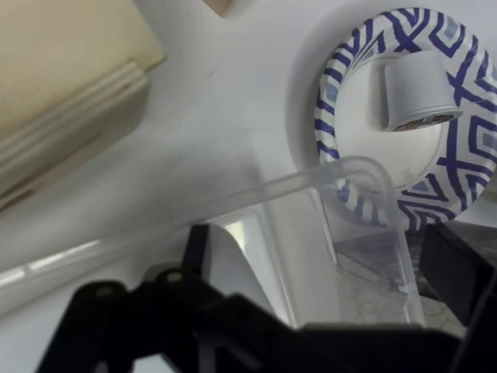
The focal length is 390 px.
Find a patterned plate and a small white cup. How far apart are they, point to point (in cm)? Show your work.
Patterned plate: at (405, 31), depth ≈ 27.0 cm
Small white cup: at (421, 106), depth ≈ 26.2 cm
Difference in the image plane ≈ 5.4 cm
Depth difference = 27.0 − 26.2 = 0.8 cm
Straight-line distance = √(difference in the image plane² + depth difference²) = √(5.4² + 0.8²) = 5.5 cm
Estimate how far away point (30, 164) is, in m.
0.12
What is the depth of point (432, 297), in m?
0.20
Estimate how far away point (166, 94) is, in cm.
25.6
